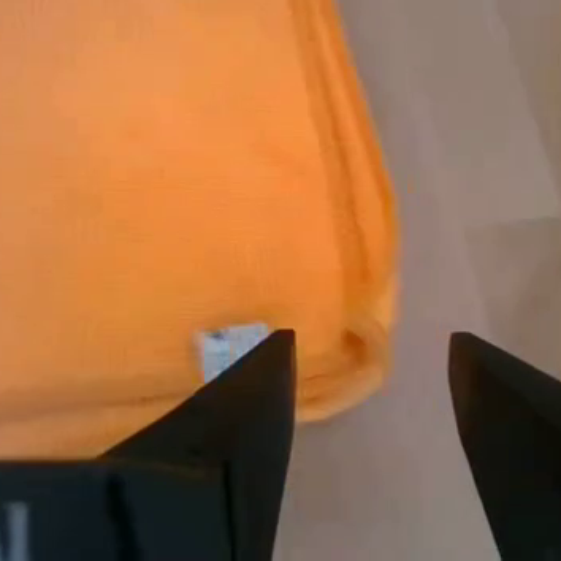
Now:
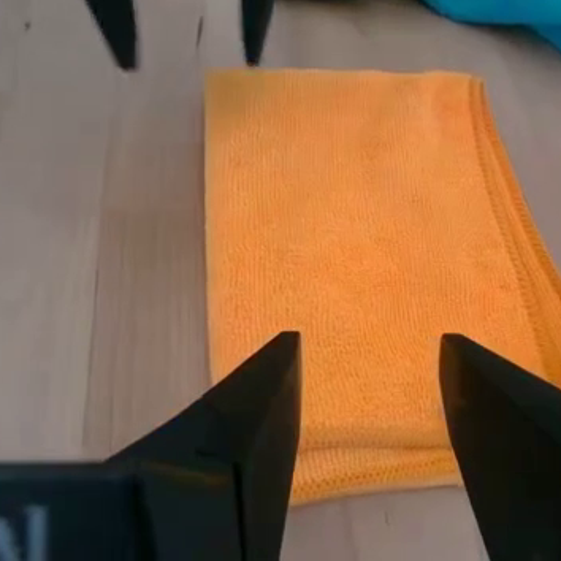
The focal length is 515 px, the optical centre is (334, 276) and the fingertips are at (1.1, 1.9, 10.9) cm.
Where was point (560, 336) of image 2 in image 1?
[369, 235]
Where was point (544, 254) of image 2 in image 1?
[365, 117]
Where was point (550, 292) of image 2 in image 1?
[366, 174]
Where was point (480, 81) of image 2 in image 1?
out of view
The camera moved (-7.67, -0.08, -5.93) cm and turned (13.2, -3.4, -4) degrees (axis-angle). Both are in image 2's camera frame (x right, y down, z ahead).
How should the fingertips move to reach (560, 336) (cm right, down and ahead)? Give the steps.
Same point in image 1: (369, 235)
Lens distortion: small
Corrected for the turn = (369, 235) rotated by (-13.2, 3.4, 4) degrees = (399, 358)
Parallax in x = 399 - 560 = -161 px
Pixels from centre = 399 - 334 = 65 px
Depth = (focal length * move right - pixels from centre * move ahead) / parallax = (515 * (-7.67) - 65 * (-5.93)) / (-161) = (-3950.05 - (-385.45)) / (-161) = -3564.6 / (-161) = 22.1 cm
Right of the camera = (x - centre x) * depth / focal length = (560 - 334) * 22.1 / 515 = 9.7 cm
Down from the camera = (y - centre y) * depth / focal length = (336 - 276) * 22.1 / 515 = 2.6 cm
From the fingertips = (right, down, depth) - fingertips = (9.7, 2.6, 22.1) - (1.1, 1.9, 10.9) = (8.6, 0.7, 11.2) cm
Is that point where the fingertips would close? no
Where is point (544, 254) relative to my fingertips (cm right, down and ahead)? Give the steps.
Same point in image 1: (365, 117)
Lens distortion: small
Corrected for the turn = (365, 117) rotated by (-13.2, 3.4, 4) degrees = (401, 243)
Parallax in x = 401 - 544 = -143 px
Pixels from centre = 401 - 334 = 67 px
Depth = (focal length * move right - pixels from centre * move ahead) / parallax = (515 * (-7.67) - 67 * (-5.93)) / (-143) = (-3950.05 - (-397.31)) / (-143) = -3552.74 / (-143) = 24.8 cm
Right of the camera = (x - centre x) * depth / focal length = (544 - 334) * 24.8 / 515 = 10.1 cm
Down from the camera = (y - centre y) * depth / focal length = (254 - 276) * 24.8 / 515 = -1.1 cm
From the fingertips = (right, down, depth) - fingertips = (10.1, -1.1, 24.8) - (1.1, 1.9, 10.9) = (9.0, -3.0, 13.9) cm
Is that point where the fingertips would close? no
